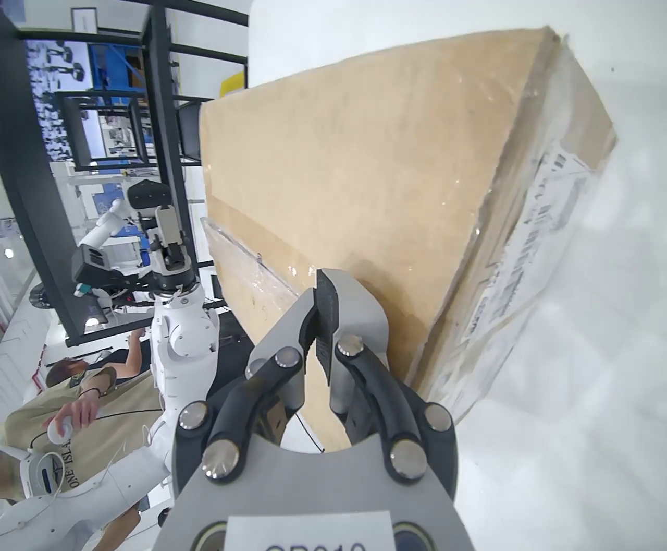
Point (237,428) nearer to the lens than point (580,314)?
yes

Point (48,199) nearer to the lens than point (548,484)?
no

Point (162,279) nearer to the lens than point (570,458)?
no

